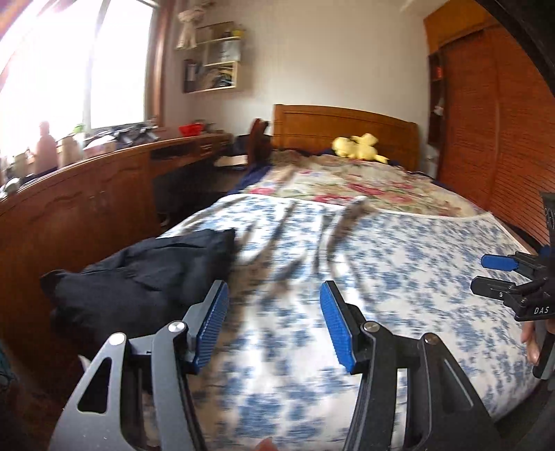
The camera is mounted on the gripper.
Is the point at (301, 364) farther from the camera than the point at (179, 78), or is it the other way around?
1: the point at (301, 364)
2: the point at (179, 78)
2
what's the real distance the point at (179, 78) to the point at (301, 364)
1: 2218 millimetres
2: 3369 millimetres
1
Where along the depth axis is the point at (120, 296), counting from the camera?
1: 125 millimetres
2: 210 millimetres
2
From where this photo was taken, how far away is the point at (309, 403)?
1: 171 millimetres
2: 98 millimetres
1
